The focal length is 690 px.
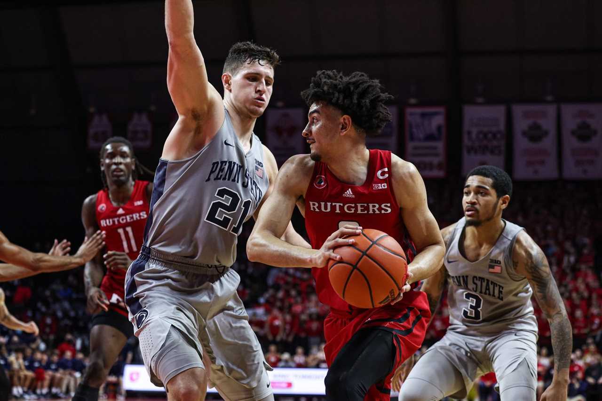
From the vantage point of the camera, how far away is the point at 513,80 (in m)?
19.8

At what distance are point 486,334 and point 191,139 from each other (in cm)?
273

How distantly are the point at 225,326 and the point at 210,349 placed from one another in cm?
16

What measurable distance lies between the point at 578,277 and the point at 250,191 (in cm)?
1414

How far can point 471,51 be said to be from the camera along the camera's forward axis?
19359 millimetres

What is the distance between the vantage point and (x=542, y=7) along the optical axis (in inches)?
717

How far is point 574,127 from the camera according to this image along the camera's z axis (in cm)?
1867

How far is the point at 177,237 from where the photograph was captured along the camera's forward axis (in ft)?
12.5

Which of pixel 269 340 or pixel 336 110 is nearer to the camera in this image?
pixel 336 110

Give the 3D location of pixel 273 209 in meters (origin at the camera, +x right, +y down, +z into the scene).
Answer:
(-0.16, 0.05, 3.85)

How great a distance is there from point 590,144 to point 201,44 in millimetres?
11328

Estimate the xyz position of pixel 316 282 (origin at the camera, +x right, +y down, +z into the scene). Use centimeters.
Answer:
(9, 49, 409)

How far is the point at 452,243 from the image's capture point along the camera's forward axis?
17.3ft

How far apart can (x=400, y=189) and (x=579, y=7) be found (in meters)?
16.5

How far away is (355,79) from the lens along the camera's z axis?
3.94 meters

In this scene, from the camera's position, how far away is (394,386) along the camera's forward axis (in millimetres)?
5254

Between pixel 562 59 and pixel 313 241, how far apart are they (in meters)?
17.5

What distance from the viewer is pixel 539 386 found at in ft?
38.9

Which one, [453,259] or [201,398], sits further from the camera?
[453,259]

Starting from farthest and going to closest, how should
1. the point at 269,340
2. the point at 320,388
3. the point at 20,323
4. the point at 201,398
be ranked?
the point at 269,340 → the point at 320,388 → the point at 20,323 → the point at 201,398

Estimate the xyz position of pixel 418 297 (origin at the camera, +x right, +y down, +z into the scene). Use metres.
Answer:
(0.68, 0.57, 4.01)

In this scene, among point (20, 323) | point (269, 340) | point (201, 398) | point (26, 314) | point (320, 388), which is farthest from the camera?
point (26, 314)

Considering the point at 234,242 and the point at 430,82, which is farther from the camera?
the point at 430,82
